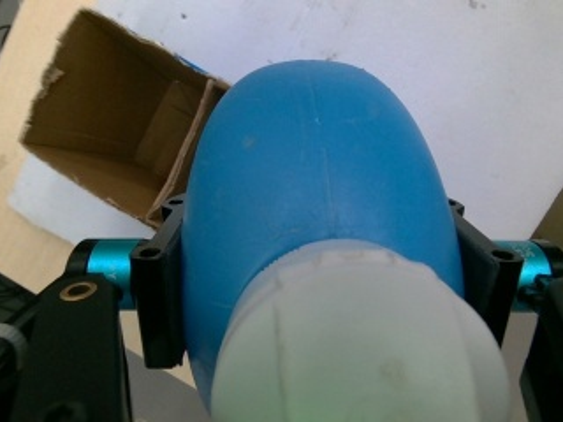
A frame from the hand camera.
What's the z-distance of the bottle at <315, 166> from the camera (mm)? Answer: 80 mm.
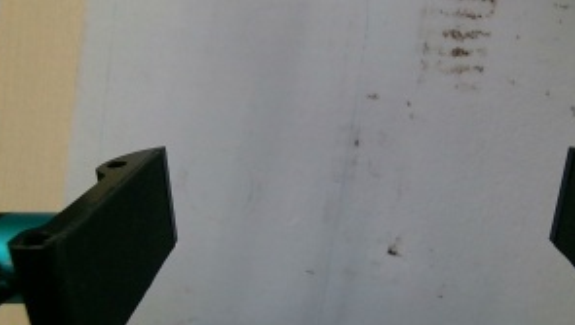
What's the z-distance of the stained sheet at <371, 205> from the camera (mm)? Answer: 277 mm.
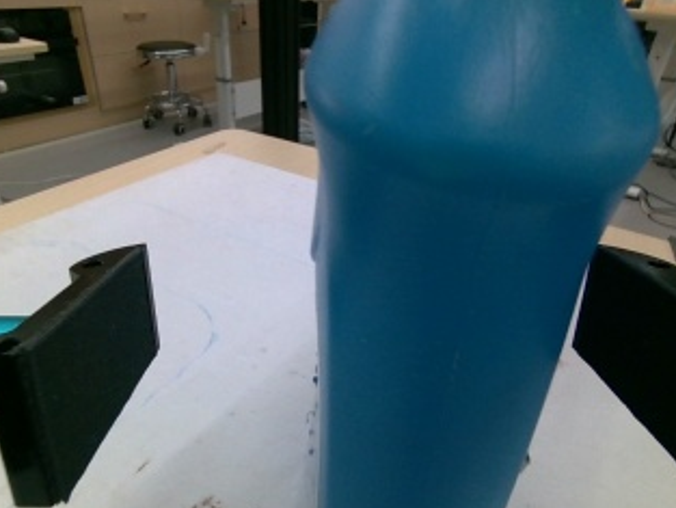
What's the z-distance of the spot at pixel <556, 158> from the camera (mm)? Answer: 56 mm.
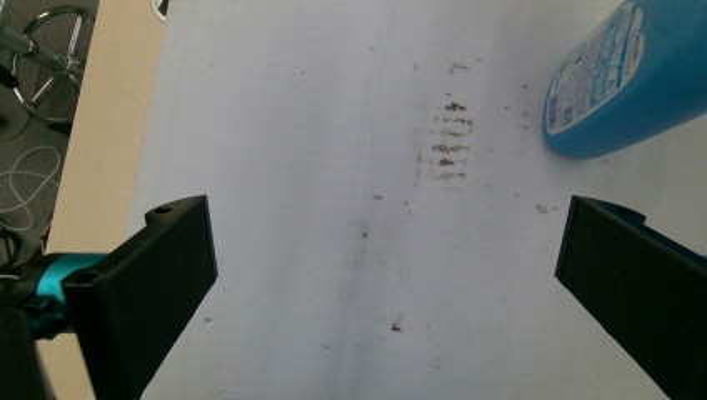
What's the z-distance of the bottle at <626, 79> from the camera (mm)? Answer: 178 mm.
